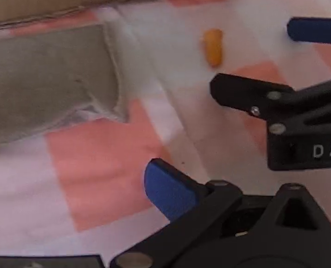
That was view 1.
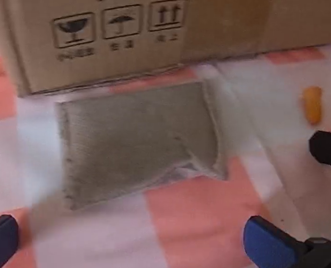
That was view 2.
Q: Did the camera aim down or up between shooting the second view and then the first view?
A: Down
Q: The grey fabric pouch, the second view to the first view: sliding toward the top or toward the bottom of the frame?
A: Toward the top
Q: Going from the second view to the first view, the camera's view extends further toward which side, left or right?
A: Right
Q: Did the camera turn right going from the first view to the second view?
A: No
